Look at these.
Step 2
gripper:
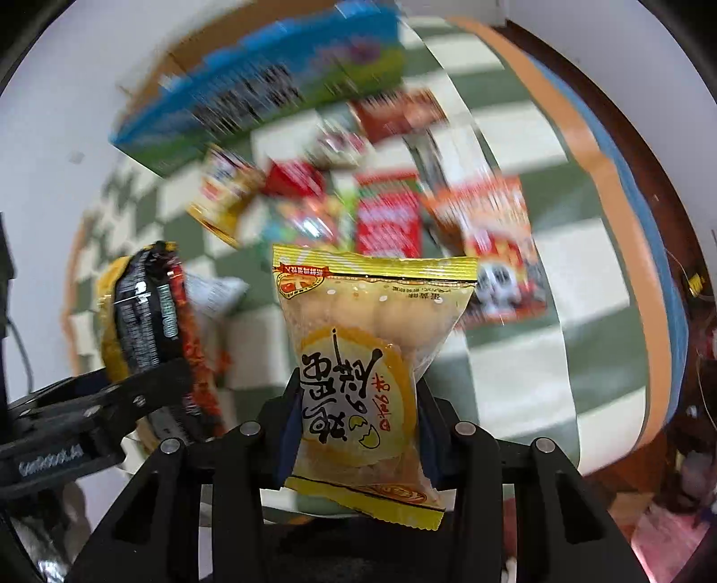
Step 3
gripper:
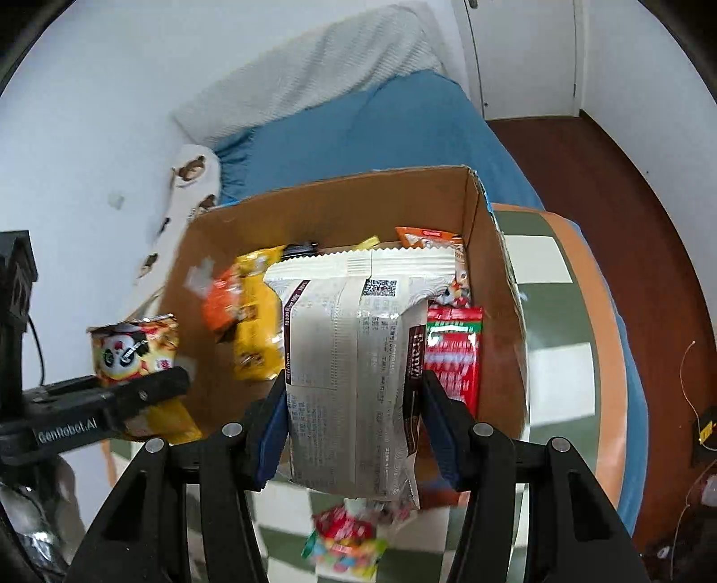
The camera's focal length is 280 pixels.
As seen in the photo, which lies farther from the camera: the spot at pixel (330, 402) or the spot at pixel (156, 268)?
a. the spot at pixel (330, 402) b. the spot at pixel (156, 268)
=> b
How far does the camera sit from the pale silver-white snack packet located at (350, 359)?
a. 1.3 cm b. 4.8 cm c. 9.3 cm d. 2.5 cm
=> c
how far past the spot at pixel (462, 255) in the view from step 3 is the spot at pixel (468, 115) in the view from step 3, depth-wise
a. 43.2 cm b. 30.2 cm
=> a
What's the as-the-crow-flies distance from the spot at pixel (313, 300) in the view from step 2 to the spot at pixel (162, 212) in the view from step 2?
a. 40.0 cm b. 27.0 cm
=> b
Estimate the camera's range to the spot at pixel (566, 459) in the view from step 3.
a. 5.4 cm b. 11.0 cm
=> a
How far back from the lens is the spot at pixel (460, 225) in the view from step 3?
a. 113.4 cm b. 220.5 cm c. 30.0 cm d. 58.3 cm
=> c
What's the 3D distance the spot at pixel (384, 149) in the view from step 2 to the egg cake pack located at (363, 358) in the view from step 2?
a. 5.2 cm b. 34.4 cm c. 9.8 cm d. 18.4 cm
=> d
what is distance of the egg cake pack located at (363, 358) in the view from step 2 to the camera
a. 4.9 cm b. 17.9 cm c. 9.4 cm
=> c
